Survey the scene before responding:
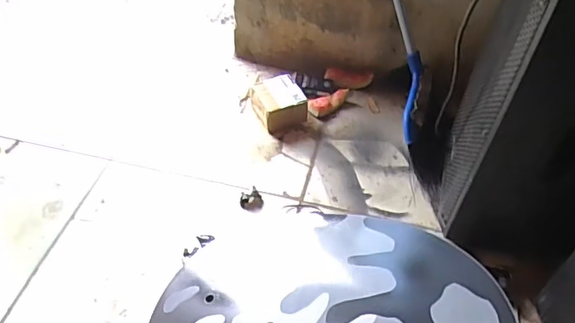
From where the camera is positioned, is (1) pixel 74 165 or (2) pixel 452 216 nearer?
(2) pixel 452 216

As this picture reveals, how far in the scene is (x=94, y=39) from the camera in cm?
133.6

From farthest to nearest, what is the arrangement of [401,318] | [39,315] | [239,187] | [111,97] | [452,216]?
[111,97], [239,187], [452,216], [39,315], [401,318]

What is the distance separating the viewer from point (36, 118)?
3.608 ft

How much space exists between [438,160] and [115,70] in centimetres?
79.2

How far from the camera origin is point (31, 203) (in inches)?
37.29

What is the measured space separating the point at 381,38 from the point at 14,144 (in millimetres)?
813

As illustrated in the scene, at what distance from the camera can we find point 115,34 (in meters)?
1.361

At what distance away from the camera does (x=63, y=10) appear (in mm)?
1416

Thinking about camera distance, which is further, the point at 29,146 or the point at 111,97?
the point at 111,97

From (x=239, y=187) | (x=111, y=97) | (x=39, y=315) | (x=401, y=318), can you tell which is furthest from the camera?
(x=111, y=97)

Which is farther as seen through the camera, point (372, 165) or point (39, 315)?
point (372, 165)

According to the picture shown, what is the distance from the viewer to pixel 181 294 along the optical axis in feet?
1.629

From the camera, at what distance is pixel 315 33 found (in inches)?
46.28

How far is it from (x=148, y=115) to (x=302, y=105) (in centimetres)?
34.7

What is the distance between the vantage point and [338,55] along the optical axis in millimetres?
1195

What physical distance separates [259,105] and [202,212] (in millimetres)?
283

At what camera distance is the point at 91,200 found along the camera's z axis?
3.166ft

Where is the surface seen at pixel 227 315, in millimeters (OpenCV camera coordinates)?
(-55, 142, 466)

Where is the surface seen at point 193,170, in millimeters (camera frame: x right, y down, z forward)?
(-189, 17, 1025)

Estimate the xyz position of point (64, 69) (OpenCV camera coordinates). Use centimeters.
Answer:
(-54.2, -22.3, 123.9)

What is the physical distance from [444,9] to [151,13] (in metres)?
0.809

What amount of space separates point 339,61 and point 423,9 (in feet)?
0.716
